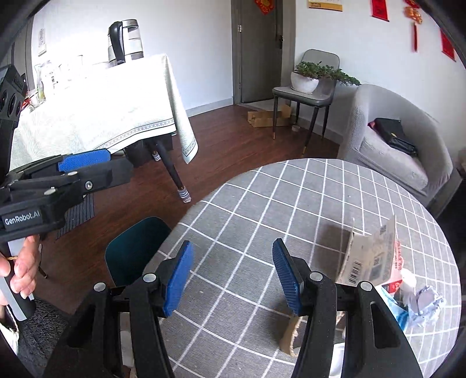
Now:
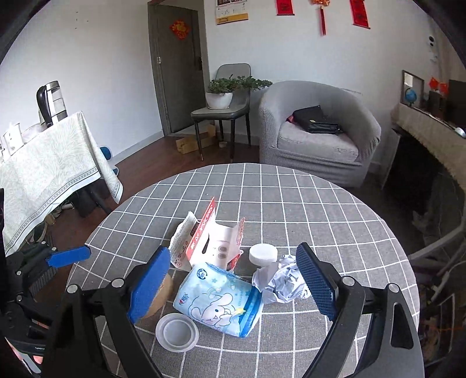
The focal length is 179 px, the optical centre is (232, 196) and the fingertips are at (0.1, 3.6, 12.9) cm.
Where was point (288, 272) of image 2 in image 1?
[436, 303]
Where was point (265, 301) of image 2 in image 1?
[414, 325]
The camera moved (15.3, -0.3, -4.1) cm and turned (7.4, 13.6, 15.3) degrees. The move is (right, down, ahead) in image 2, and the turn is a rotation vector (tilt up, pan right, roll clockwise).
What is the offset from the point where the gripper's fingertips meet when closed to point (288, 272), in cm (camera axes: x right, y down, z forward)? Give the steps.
Match in image 1: (436, 303)
Lens distortion: too large to triangulate
Depth by eye ≈ 12.7 cm
Right of the camera ≈ 4.4 cm
Down from the camera ≈ 6.1 cm
From the fingertips = (right, down, depth) − fingertips = (4.4, 6.1, 12.7) − (0.1, 3.6, 12.9) = (4.3, 2.5, -0.2) cm
Would closing now pinch that exact spot? no
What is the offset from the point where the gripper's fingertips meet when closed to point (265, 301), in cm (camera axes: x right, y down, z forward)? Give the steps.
Match in image 1: (414, 325)
Lens distortion: too large to triangulate
Depth by eye ≈ 12.9 cm
Right of the camera ≈ 2.8 cm
Down from the camera ≈ 8.8 cm
From the fingertips = (right, down, depth) − fingertips = (2.8, 8.8, 12.9) − (0.1, 3.6, 12.9) = (2.7, 5.2, 0.0) cm
Would closing now pinch that exact spot? no
